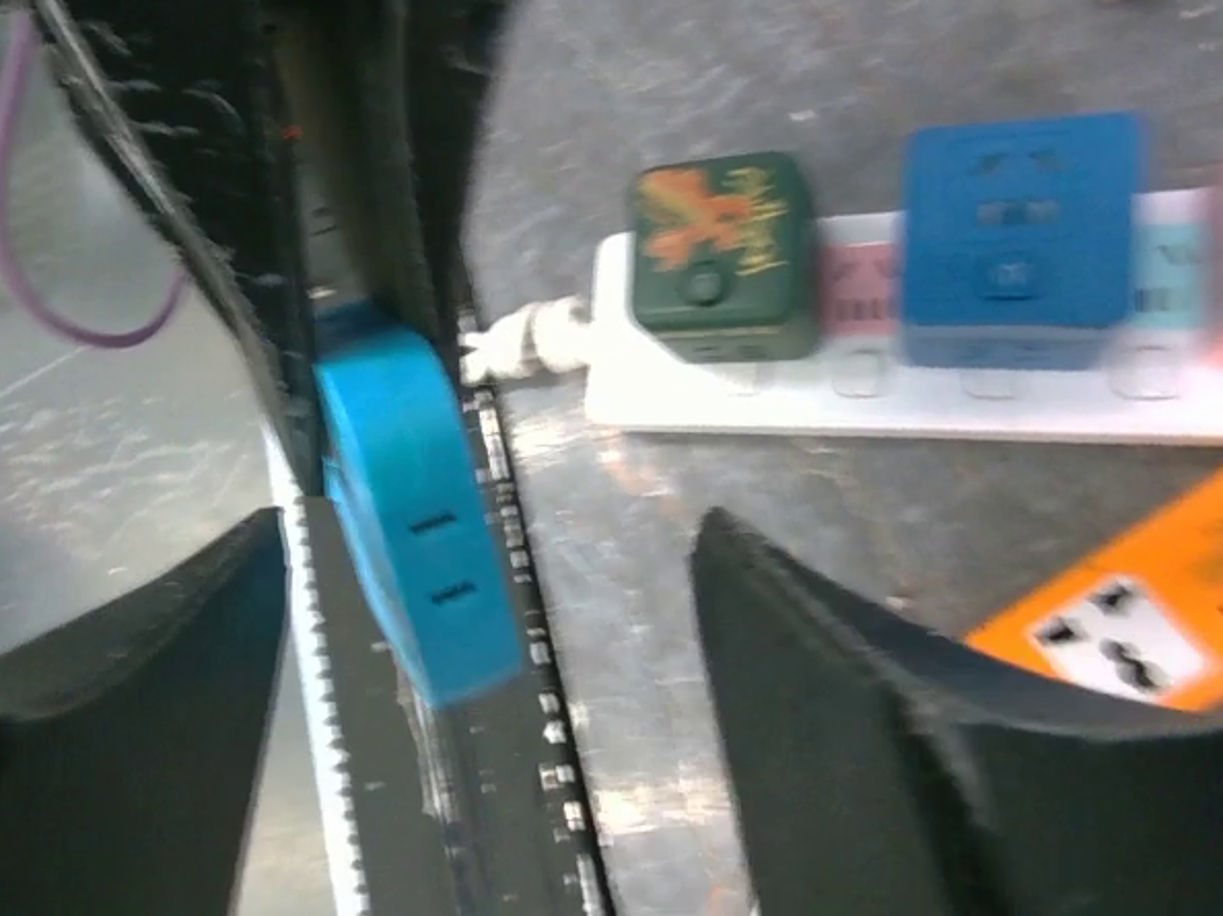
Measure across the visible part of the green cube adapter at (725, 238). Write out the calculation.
Real span ≈ 6.6 cm
Endpoints: (725, 157), (725, 359)
Apparent span = 359 - 157 = 202 px
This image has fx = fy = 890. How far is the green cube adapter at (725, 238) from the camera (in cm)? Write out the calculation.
Distance from the camera = focal length × real span / apparent span = 890 × 6.6 / 202 = 29.1 cm
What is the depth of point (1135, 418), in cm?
27.4
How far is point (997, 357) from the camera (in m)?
0.274
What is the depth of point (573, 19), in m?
0.420
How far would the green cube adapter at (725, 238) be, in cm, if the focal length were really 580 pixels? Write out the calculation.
Distance from the camera = focal length × real span / apparent span = 580 × 6.6 / 202 = 19.0 cm
